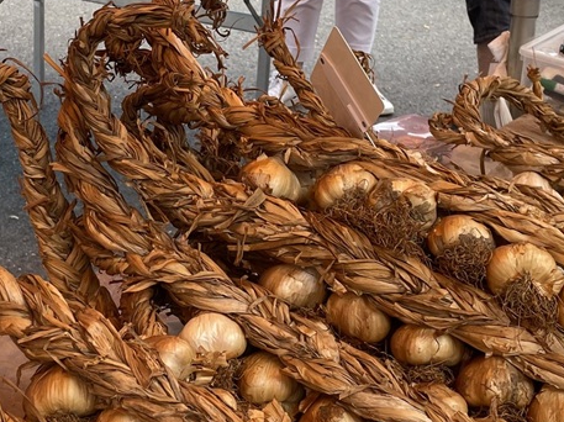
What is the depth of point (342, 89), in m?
1.581
